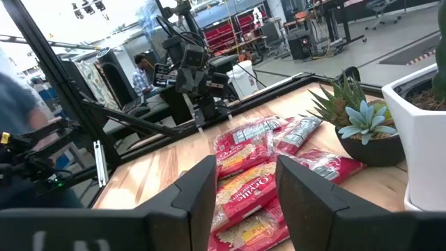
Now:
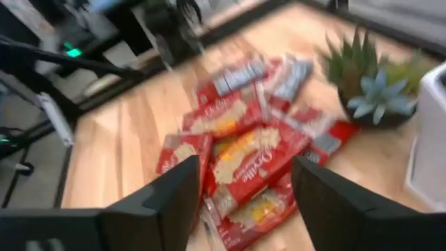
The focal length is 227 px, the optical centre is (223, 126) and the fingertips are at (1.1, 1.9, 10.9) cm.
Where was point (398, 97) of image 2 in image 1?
[384, 124]
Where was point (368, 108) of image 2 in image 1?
[354, 132]
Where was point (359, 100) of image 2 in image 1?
[347, 128]
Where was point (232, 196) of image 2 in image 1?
[224, 212]
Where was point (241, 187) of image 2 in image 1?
[234, 206]
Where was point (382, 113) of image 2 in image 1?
[369, 136]
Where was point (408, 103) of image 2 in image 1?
[396, 133]
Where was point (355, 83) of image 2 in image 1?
[343, 114]
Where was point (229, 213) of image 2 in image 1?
[219, 228]
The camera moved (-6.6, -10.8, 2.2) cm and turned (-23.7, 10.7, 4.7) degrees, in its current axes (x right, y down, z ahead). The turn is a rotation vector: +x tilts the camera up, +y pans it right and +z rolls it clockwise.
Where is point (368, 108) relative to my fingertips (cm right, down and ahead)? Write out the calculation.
Match in image 1: (354, 132)
Lens distortion: small
With the camera's turn undone = (354, 132) rotated by (23.7, -10.7, -4.7) degrees = (307, 28)
Shift in y = 28 − 108 = -80 px
Pixels from centre = 28 − 126 = -98 px
Depth = (focal length × move down − pixels from centre × move ahead) ÷ shift = (227 × (-10.8) − (-98) × 2.2) ÷ (-80) = (-2451.6 − (-215.6)) ÷ (-80) = -2236 ÷ (-80) = 27.9 cm
Right of the camera ≈ 18.0 cm
Down from the camera ≈ -2.2 cm
Offset = (right, down, depth) − fingertips = (18.0, -2.2, 27.9) − (1.1, 1.9, 10.9) = (16.9, -4.1, 17.0) cm
Would closing now pinch that exact spot? no
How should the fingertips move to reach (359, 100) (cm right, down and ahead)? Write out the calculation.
Match in image 1: (347, 128)
Lens distortion: small
With the camera's turn undone = (347, 128) rotated by (23.7, -10.7, -4.7) degrees = (300, 24)
Shift in y = 24 − 100 = -76 px
Pixels from centre = 24 − 126 = -102 px
Depth = (focal length × move down − pixels from centre × move ahead) ÷ shift = (227 × (-10.8) − (-102) × 2.2) ÷ (-76) = (-2451.6 − (-224.4)) ÷ (-76) = -2227.2 ÷ (-76) = 29.3 cm
Right of the camera ≈ 17.8 cm
Down from the camera ≈ -3.4 cm
Offset = (right, down, depth) − fingertips = (17.8, -3.4, 29.3) − (1.1, 1.9, 10.9) = (16.7, -5.3, 18.4) cm
Would closing now pinch that exact spot? no
